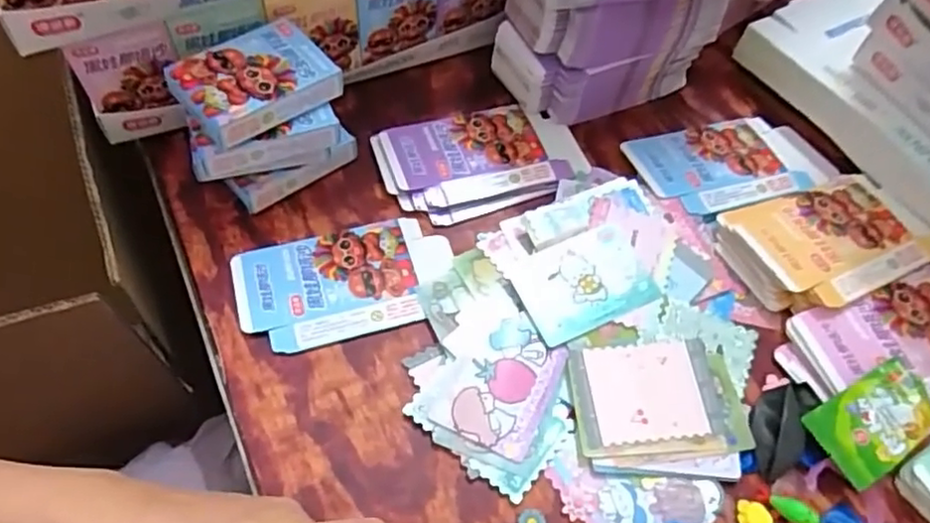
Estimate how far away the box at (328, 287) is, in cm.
44.7
